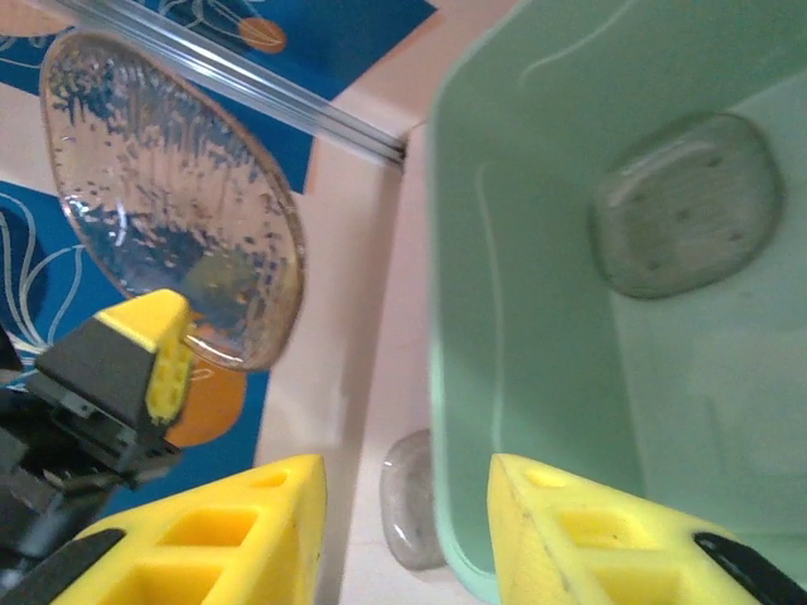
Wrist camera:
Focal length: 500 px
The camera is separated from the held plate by 24.6 cm.
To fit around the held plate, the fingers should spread 14.7 cm.
